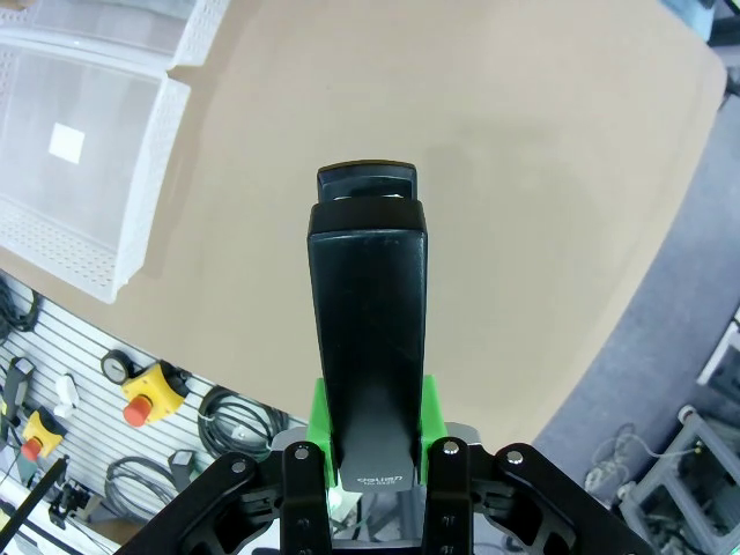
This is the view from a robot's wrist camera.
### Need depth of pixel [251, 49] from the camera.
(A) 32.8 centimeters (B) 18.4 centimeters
A

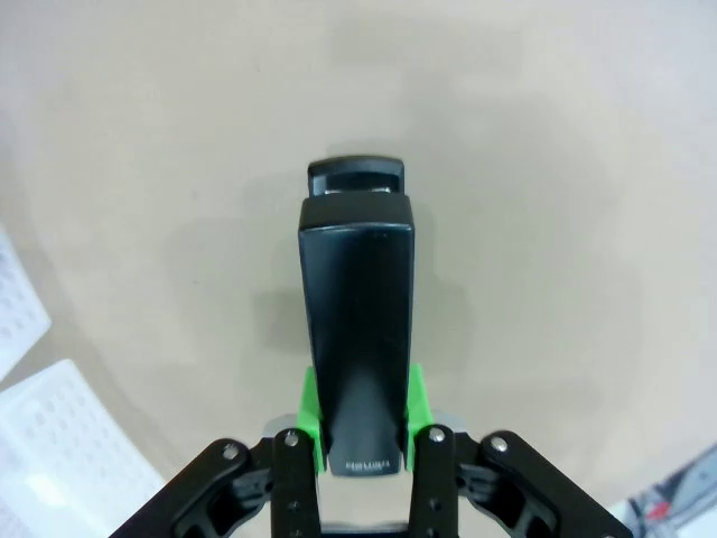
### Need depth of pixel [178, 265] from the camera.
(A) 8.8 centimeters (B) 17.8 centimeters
B

